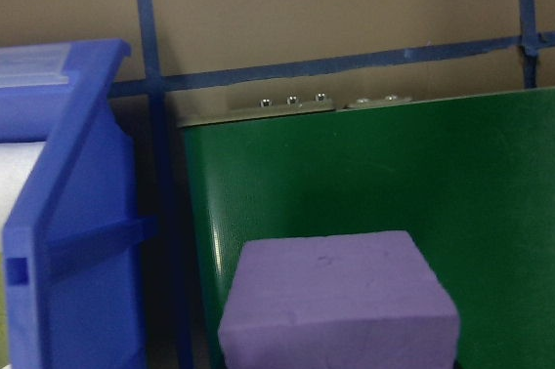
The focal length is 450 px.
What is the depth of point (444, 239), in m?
0.216
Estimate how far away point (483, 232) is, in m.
0.217
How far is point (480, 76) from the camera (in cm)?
27.4
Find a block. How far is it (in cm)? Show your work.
Location: (340, 335)
Endpoints: (219, 329), (458, 329)
Size in pixels = 458 − 219 = 239 px
Physical size ≈ 6.2 cm
Depth = focal length × physical size / size in pixels = 450 × 6.2 / 239 = 11.7 cm
